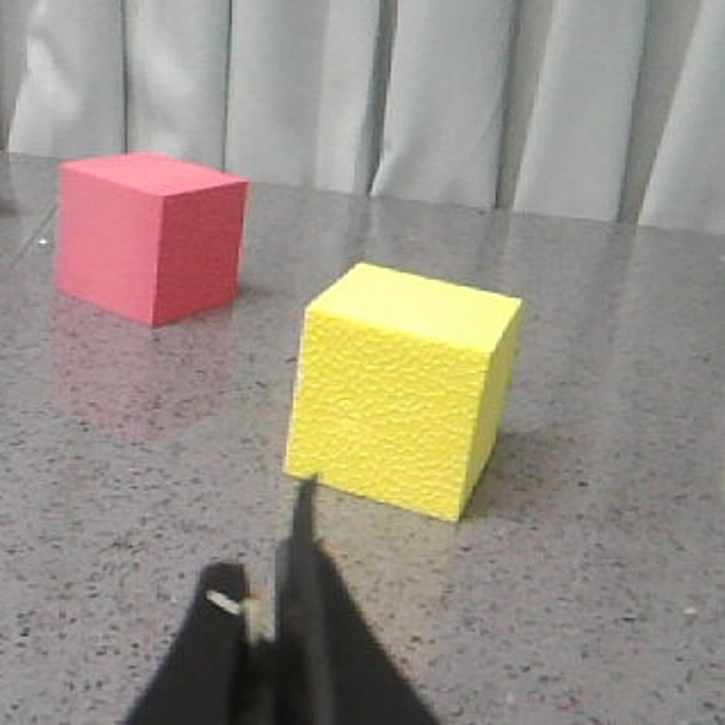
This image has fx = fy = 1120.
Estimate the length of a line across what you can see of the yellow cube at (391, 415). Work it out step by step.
True size: about 7.9 cm
Edges: (372, 499), (424, 278)
Apparent size = sqrt((424 - 372)^2 + (499 - 278)^2) = 227 px
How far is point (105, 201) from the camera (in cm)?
48.6
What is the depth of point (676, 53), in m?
0.75
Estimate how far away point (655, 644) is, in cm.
30.6
